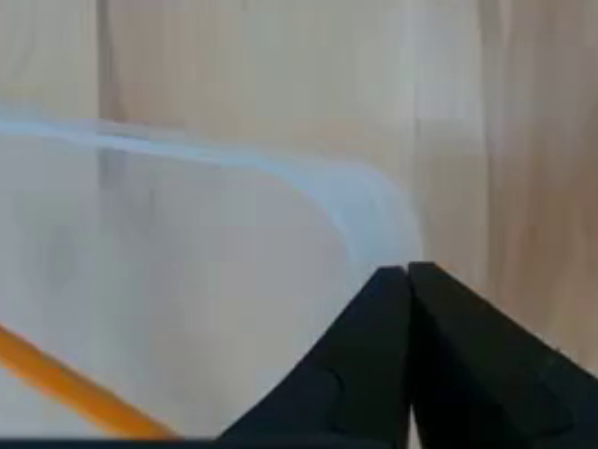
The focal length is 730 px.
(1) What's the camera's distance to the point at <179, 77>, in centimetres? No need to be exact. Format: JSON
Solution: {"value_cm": 18}
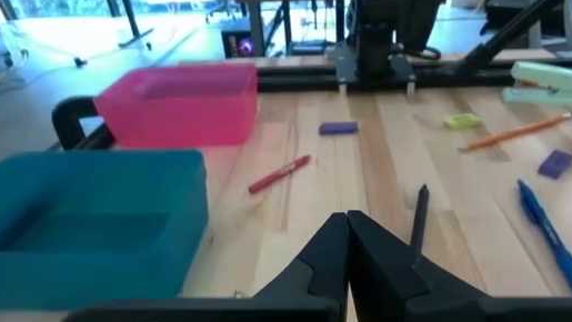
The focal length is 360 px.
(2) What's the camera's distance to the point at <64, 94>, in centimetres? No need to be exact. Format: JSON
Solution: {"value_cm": 276}
